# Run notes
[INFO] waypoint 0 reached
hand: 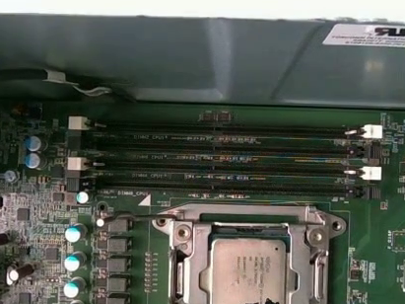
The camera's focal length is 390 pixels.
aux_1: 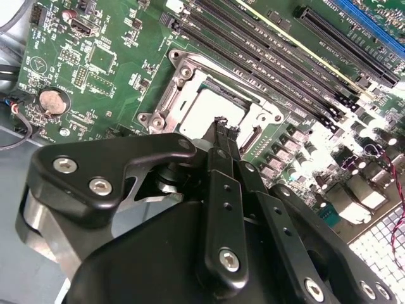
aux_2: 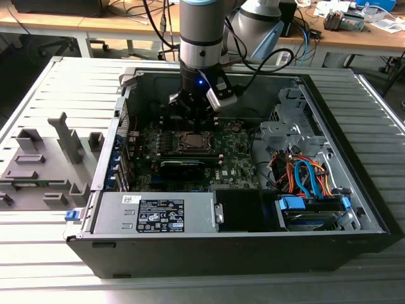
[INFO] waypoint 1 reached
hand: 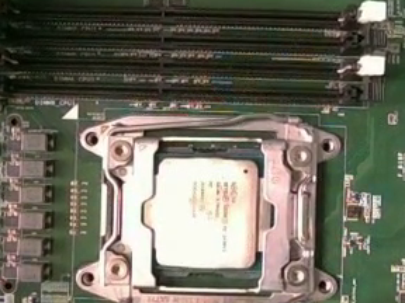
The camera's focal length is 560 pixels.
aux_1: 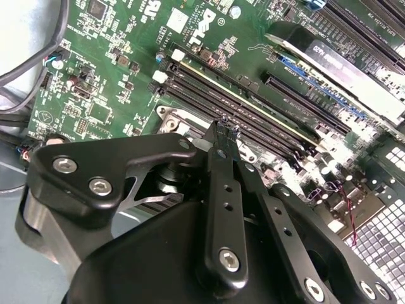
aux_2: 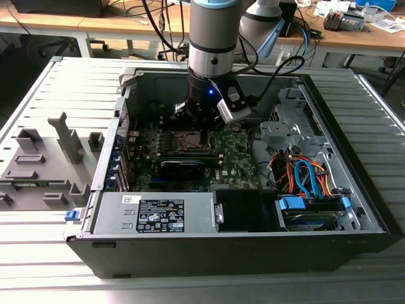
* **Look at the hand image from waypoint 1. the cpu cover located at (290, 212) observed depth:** 0.21 m.
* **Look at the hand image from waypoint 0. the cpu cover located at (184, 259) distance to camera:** 0.20 m.
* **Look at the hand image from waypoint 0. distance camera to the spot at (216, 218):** 0.21 m.
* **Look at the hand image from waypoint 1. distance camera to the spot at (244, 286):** 0.22 m.
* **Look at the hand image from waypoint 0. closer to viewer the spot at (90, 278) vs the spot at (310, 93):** The spot at (310, 93).
